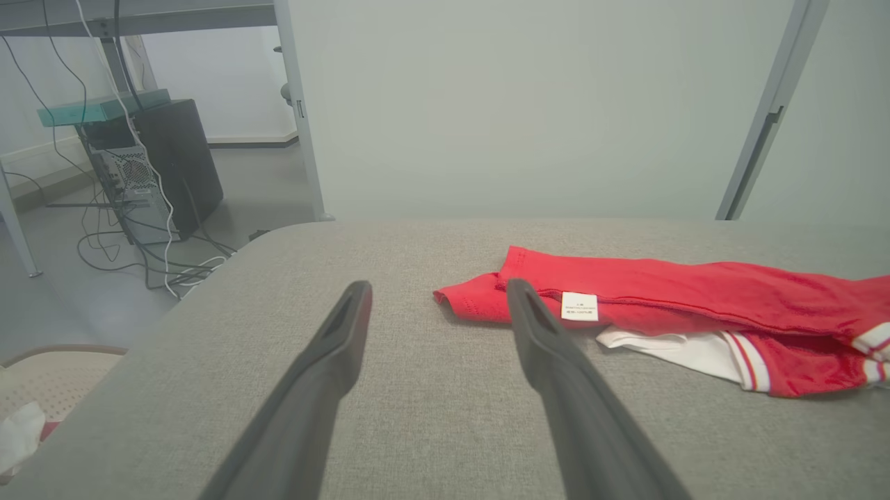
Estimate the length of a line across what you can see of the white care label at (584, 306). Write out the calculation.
Real size: about 2.7 cm
Opposite edges: (562, 305), (597, 307)
Size in pixels = sqrt((597 - 562)^2 + (307 - 305)^2) = 35 px
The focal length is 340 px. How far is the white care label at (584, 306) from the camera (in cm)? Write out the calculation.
Distance from the camera = focal length * real size / size in pixels = 340 * 2.7 / 35 = 26.2 cm
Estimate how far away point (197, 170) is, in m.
1.443
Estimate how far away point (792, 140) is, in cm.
72.4
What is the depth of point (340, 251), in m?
0.430
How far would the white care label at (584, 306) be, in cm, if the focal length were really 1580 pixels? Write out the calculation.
Distance from the camera = focal length * real size / size in pixels = 1580 * 2.7 / 35 = 121.9 cm
